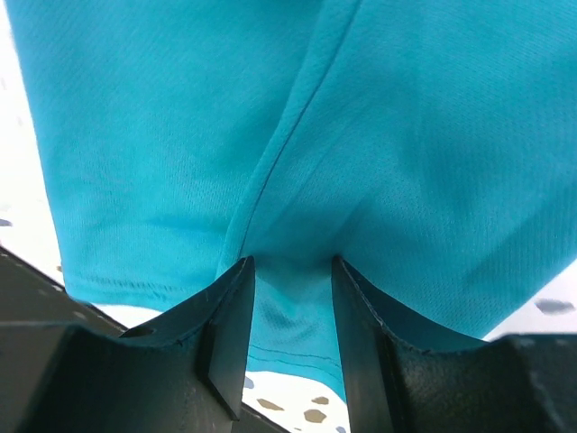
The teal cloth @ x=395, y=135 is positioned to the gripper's right.
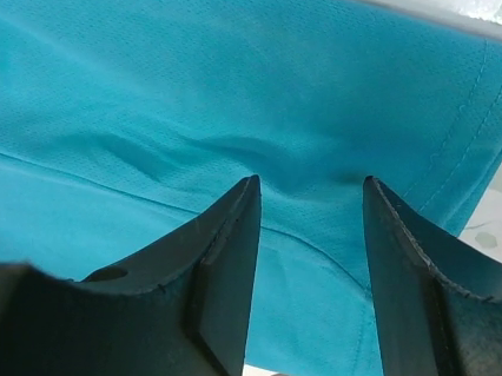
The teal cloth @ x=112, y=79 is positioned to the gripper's left.
